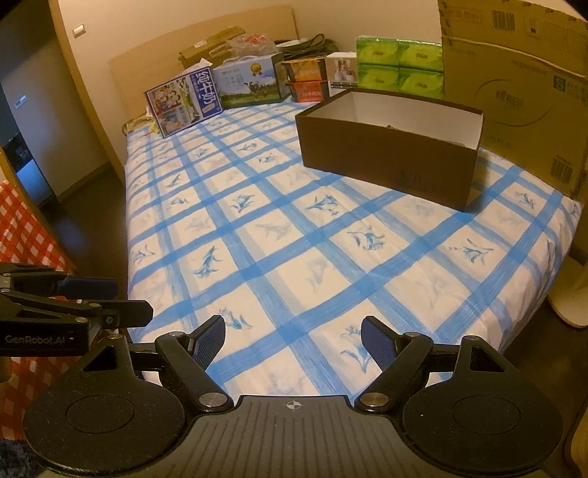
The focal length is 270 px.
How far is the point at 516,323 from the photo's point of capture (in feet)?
0.895

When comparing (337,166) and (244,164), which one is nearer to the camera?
(337,166)

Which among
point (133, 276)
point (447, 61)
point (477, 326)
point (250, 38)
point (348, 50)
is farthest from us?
point (348, 50)

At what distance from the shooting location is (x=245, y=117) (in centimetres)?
92.2

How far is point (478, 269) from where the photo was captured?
1.043ft

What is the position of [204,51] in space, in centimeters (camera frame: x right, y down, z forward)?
(-52.5, -119.4, 125.0)

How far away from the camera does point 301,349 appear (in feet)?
0.979

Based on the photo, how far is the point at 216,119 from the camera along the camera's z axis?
0.978 m

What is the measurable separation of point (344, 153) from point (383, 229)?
17.3 cm

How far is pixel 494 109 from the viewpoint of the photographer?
1.453 feet

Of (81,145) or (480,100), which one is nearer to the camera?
(480,100)

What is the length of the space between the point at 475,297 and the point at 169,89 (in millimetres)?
1152

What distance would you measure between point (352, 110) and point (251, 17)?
1555 millimetres

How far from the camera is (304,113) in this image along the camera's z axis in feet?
1.671

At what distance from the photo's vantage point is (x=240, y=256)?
0.419 metres

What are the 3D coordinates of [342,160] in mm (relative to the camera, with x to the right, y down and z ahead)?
(95, -176, 499)

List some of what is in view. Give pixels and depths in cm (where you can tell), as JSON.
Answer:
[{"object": "brown box", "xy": [386, 162], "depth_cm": 43.9}, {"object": "large cardboard carton", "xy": [515, 92]}]

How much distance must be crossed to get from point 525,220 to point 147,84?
77.22 inches
